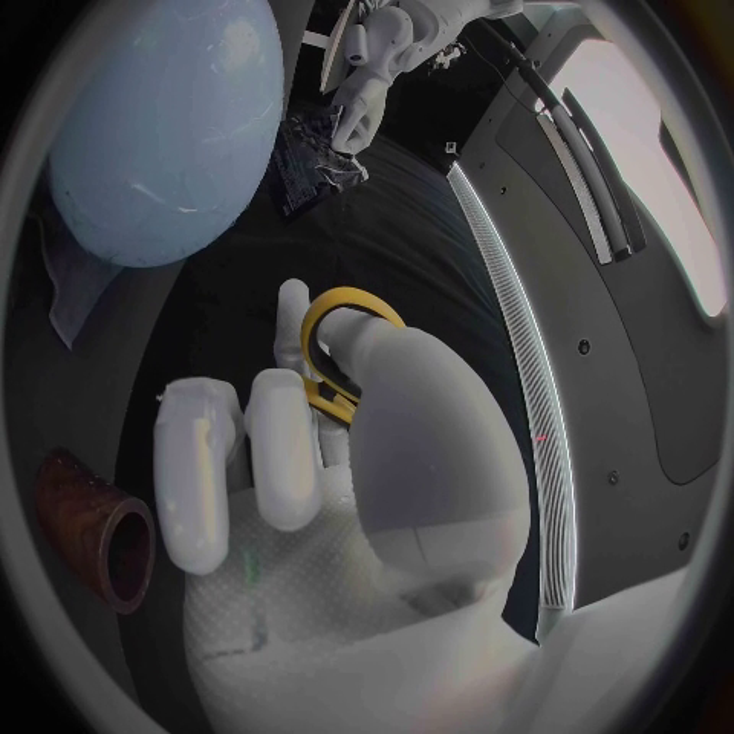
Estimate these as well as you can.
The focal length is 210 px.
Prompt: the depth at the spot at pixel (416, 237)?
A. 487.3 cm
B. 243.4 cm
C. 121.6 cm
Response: C. 121.6 cm

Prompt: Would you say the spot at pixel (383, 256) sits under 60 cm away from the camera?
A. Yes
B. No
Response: B. No

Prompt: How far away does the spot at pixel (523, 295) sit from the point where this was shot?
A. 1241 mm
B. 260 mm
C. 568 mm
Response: A. 1241 mm

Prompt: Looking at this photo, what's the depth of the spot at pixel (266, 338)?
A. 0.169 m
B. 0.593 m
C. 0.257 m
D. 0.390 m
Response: B. 0.593 m

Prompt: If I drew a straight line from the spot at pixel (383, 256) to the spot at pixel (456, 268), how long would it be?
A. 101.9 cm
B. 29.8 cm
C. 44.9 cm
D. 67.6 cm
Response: D. 67.6 cm

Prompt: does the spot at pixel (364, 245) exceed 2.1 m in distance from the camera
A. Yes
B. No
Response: B. No

